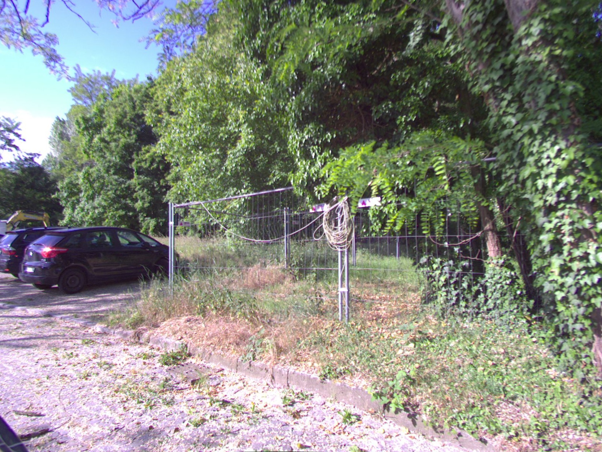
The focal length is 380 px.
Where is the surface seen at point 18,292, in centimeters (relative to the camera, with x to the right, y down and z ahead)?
(-720, 165, 922)

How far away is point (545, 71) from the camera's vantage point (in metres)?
2.21

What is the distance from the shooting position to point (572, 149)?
2.20 meters

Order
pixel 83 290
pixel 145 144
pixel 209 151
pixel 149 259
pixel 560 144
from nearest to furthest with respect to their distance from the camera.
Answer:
pixel 560 144
pixel 83 290
pixel 149 259
pixel 209 151
pixel 145 144

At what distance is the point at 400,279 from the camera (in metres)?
9.34

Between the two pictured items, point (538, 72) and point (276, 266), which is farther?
point (276, 266)

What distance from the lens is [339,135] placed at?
14.6ft

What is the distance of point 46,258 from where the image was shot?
28.9ft

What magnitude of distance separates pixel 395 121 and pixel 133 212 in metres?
29.1

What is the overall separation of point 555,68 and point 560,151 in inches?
18.2

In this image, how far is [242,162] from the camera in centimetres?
1506

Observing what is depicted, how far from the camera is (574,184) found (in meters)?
2.26

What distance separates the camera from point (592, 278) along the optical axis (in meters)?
2.28

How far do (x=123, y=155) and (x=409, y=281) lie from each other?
32402mm

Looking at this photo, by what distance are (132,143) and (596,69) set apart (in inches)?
1251

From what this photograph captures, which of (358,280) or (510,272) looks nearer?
(510,272)

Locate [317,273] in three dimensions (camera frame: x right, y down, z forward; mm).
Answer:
(437, 1230, 10118)

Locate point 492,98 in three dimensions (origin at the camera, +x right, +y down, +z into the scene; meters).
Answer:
(1.46, -0.95, 2.95)

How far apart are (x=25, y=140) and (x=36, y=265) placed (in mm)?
47134

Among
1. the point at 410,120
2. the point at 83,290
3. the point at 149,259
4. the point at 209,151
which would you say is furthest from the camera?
the point at 209,151

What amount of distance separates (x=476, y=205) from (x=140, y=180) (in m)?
30.0

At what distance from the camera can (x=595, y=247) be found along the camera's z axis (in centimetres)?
226

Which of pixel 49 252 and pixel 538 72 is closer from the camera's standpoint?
pixel 538 72
